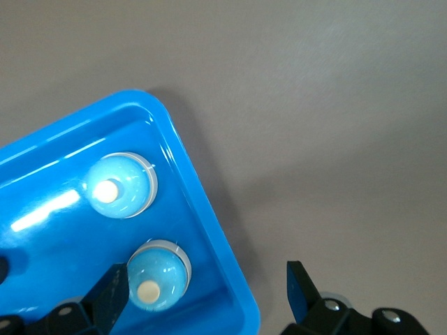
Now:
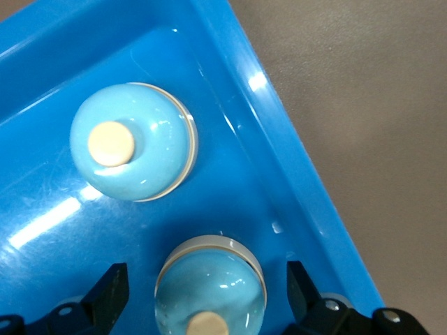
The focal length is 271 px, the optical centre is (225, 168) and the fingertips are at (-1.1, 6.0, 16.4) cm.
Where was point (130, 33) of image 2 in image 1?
[121, 124]
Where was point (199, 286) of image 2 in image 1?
[149, 267]
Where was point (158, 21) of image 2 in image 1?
[137, 118]
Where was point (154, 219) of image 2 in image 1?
[130, 229]
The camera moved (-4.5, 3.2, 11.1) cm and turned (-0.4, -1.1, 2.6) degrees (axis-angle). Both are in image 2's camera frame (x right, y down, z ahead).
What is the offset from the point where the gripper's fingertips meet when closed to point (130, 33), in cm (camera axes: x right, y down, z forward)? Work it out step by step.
Match in image 1: (121, 124)
Lens distortion: small
Without the rotation = (121, 124) rotated by (0.4, 1.1, -2.6) degrees = (125, 127)
Parallax in y = 127 - 33 = 94 px
Pixels from centre = 127 - 168 = -41 px
Depth = (focal length × move down - pixels from centre × move ahead) / parallax = (271 × 3.2 - (-41) × 11.1) / 94 = (867.2 - (-455.1)) / 94 = 1322.3 / 94 = 14.1 cm
Right of the camera = (x - centre x) × depth / focal length = (130 - 225) × 14.1 / 271 = -4.9 cm
Down from the camera = (y - centre y) × depth / focal length = (33 - 168) × 14.1 / 271 = -7.0 cm
From the fingertips = (right, down, depth) - fingertips = (-4.9, -7.0, 14.1) - (-1.1, 6.0, 16.4) = (-3.8, -13.0, -2.3) cm
Between the fingers? no
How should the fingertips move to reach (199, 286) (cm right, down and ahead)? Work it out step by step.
Match in image 1: (149, 267)
Lens distortion: small
Without the rotation = (149, 267) rotated by (0.4, 1.1, -2.6) degrees = (159, 268)
Parallax in x = 159 - 199 = -40 px
Pixels from centre = 159 - 225 = -66 px
Depth = (focal length × move right - pixels from centre × move ahead) / parallax = (271 × (-4.5) - (-66) × 11.1) / (-40) = (-1219.5 - (-732.6)) / (-40) = -486.9 / (-40) = 12.2 cm
Right of the camera = (x - centre x) × depth / focal length = (199 - 225) × 12.2 / 271 = -1.2 cm
Down from the camera = (y - centre y) × depth / focal length = (286 - 168) × 12.2 / 271 = 5.3 cm
From the fingertips = (right, down, depth) - fingertips = (-1.2, 5.3, 12.2) - (-1.1, 6.0, 16.4) = (-0.1, -0.7, -4.2) cm
Between the fingers? maybe
